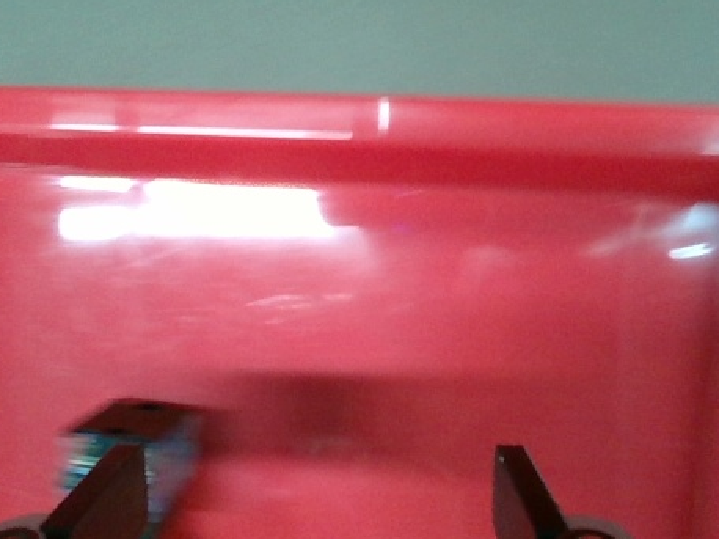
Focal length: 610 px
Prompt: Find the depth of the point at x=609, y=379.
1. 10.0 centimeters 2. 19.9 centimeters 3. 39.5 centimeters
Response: 2

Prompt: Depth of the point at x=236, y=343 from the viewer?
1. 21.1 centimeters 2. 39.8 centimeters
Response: 1

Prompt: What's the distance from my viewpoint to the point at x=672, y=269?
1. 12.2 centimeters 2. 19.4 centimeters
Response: 2

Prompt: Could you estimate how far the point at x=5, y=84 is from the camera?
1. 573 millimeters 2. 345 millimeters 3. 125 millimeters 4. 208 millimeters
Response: 4

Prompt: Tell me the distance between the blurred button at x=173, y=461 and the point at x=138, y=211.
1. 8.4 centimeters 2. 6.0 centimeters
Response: 1

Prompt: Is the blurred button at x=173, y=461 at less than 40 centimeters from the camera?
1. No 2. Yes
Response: 2

